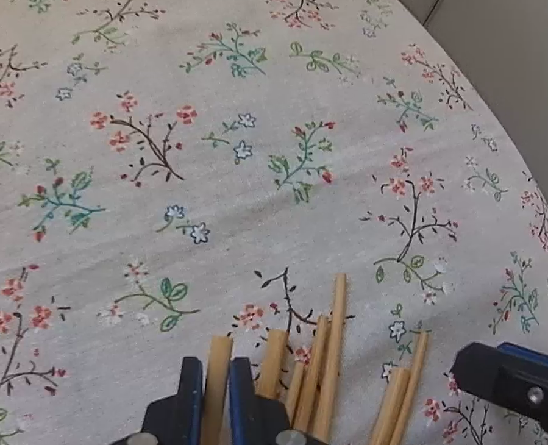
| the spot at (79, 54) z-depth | 177 mm. |
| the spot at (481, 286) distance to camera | 171 mm. |
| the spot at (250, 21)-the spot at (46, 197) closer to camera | The spot at (46, 197). |
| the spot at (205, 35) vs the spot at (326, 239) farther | The spot at (205, 35). |
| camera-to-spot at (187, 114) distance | 175 mm. |
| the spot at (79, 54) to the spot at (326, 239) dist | 167 mm. |
